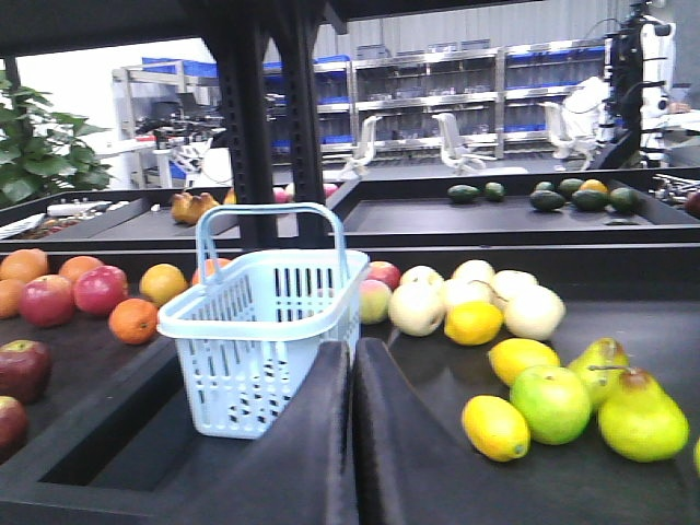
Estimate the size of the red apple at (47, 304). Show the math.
True span ≈ 9.2 cm
Edge pixels: (47, 275), (47, 326)
Span in the image = 326 − 275 = 51 px
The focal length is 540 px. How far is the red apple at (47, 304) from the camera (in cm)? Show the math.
Depth = focal length × true span / span in the image = 540 × 9.2 / 51 = 97.4 cm
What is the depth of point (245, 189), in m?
1.126
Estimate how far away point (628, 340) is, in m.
0.768
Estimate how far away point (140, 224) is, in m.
1.773
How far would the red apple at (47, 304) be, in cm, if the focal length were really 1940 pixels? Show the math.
Depth = focal length × true span / span in the image = 1940 × 9.2 / 51 = 350.0 cm
